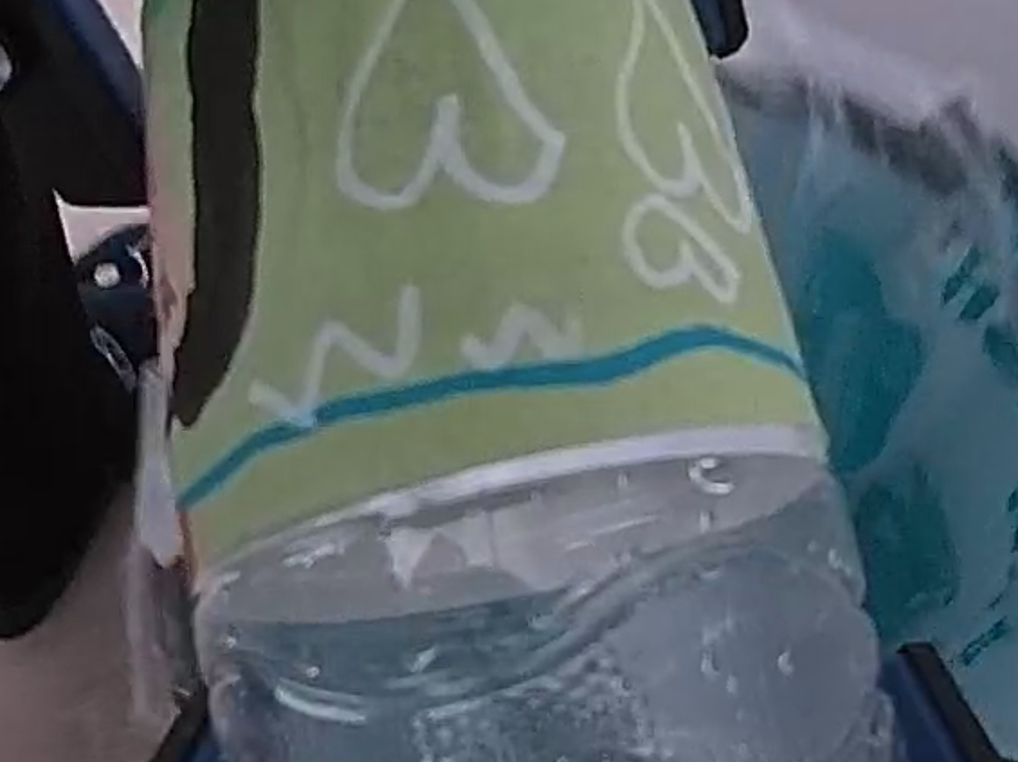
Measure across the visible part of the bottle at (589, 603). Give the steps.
Actual size ≈ 5.8 cm
Endpoints: (209, 682), (854, 549)
Apparent size = √((854 - 209)² + (682 - 549)²) = 659 px
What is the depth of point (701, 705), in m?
0.09
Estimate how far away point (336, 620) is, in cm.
8.4
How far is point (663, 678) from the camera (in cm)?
8.5
